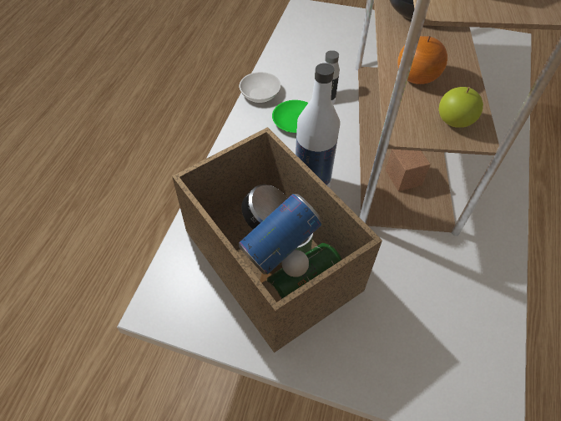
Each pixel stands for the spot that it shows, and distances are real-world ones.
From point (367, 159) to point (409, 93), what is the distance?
0.742ft

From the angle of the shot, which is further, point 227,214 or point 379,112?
point 379,112

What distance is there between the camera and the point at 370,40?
1312mm

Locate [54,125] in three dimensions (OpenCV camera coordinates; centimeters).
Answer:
(-100.8, -37.9, 206.2)

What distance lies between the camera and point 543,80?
64.7cm

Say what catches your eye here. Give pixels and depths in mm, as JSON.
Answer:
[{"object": "bottle", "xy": [319, 127], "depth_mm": 829}, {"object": "bowl", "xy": [260, 87], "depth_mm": 1190}, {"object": "can", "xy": [280, 233], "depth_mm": 711}, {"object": "ball", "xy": [295, 264], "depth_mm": 740}]

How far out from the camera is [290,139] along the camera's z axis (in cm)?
109.2

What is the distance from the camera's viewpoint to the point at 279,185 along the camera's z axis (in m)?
0.939

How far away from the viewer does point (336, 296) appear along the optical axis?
31.24 inches

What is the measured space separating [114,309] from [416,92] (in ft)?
3.907

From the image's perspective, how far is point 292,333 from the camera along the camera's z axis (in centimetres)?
78.9

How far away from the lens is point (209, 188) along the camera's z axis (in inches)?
34.48

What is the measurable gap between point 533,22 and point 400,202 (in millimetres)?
447

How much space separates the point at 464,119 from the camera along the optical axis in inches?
29.98

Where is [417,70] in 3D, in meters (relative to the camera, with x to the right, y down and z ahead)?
(0.228, -0.233, 0.814)

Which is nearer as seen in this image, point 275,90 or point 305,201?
point 305,201

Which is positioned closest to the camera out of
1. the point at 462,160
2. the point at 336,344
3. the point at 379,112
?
the point at 336,344

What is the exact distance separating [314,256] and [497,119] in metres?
0.627
